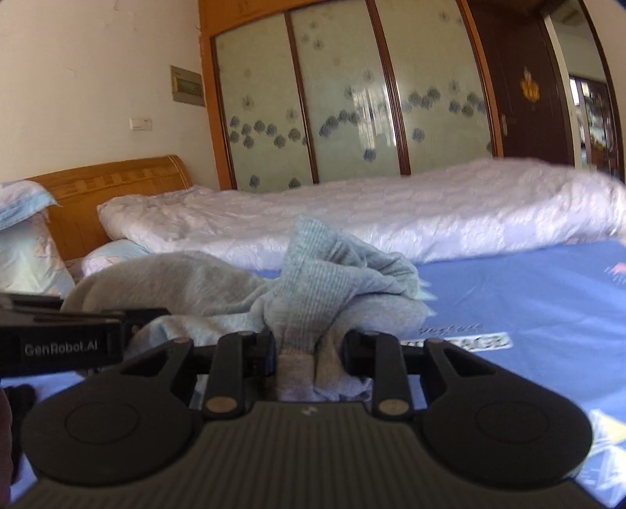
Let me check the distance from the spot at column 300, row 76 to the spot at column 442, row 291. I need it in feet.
Estimated: 6.2 feet.

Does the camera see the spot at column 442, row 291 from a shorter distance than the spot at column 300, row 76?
yep

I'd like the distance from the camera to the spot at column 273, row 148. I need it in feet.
Close to 6.6 feet.

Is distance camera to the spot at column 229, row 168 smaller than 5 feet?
nope

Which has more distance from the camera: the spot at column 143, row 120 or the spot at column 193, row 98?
The spot at column 193, row 98.

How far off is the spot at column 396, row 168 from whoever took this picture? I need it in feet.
Approximately 6.0 feet.

